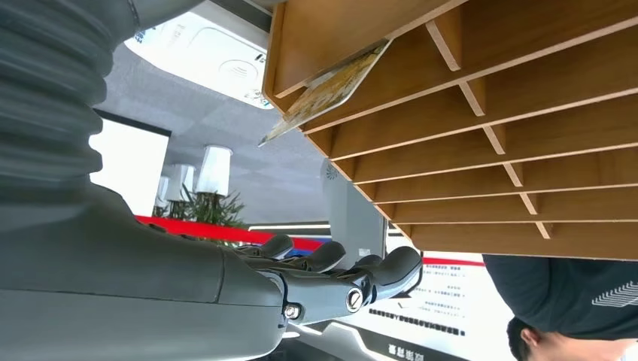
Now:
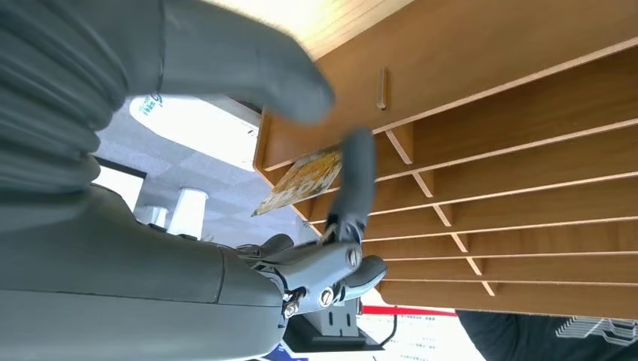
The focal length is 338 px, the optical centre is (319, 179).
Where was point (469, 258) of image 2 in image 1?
[524, 194]
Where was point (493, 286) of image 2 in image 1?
[549, 227]
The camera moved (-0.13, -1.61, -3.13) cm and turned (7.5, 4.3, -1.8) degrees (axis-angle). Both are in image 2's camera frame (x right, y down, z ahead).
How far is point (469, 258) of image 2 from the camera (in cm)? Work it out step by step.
Same point in image 1: (524, 194)
Lens distortion: small
Corrected for the turn = (524, 194) rotated by (-7.5, -4.3, 1.8) degrees = (492, 243)
Disparity in x = 492 - 469 = 23 px
Pixels from centre = 492 - 319 = 173 px
Depth = (focal length · move right - pixels from centre · move ahead) / disparity = (338 · (-0.13) - 173 · (-3.13)) / 23 = (-43.94 - (-541.49)) / 23 = 497.55 / 23 = 21.6 cm
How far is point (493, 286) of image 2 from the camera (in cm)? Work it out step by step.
Same point in image 1: (549, 227)
Lens distortion: small
Corrected for the turn = (549, 227) rotated by (-7.5, -4.3, 1.8) degrees = (517, 277)
Disparity in x = 517 - 493 = 24 px
Pixels from centre = 517 - 319 = 198 px
Depth = (focal length · move right - pixels from centre · move ahead) / disparity = (338 · (-0.13) - 198 · (-3.13)) / 24 = (-43.94 - (-619.74)) / 24 = 575.8 / 24 = 24.0 cm
